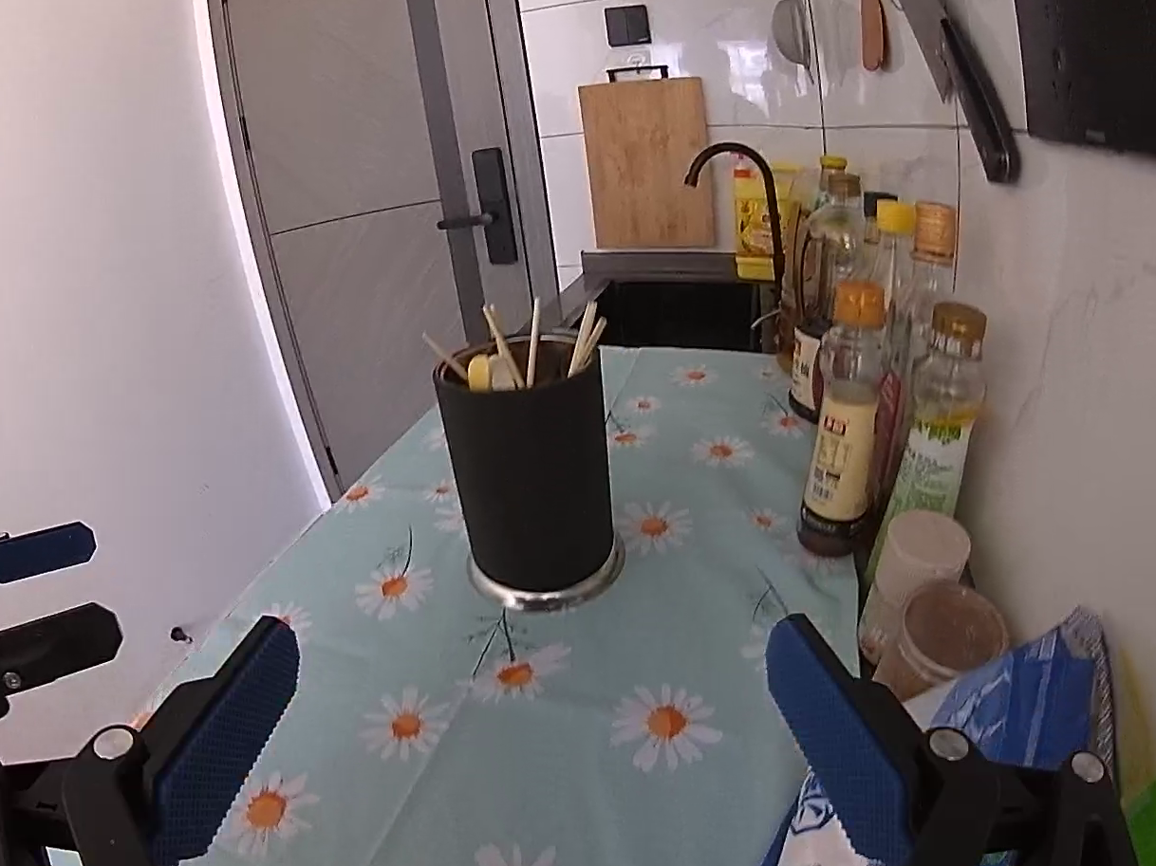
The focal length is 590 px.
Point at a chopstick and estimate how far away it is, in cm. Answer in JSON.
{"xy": [532, 348], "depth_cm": 40.2}
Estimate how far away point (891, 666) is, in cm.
23.9
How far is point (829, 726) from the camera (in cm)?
8.0
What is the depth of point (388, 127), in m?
1.238
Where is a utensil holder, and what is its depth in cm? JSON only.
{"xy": [527, 451], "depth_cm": 34.6}
